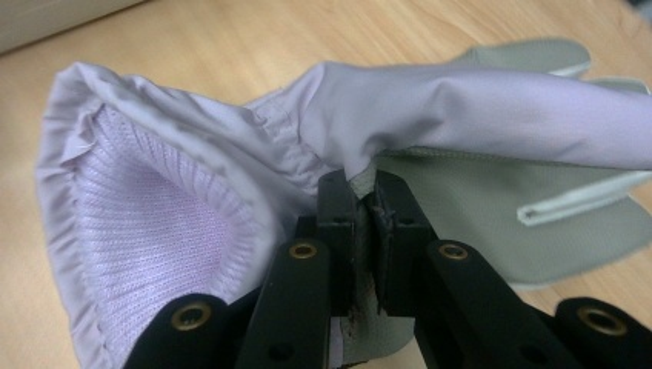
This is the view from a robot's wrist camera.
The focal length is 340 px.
What's the depth to point (239, 185)? I need it in cm. Roughly is fine. Don't use digits.
Twelve centimetres
camera to point (105, 225) longer than camera to point (299, 265)? True or false?
True
Let me know the depth of point (46, 196). I need it in cm. Roughly is fine. Don't use digits.
Sixteen centimetres
So which is further, point (91, 125) or point (554, 217)?
Point (554, 217)
Can you tell how far point (82, 74) is from the camera? I need it in cm. Roughly is fine. Don't use digits.
Fourteen centimetres
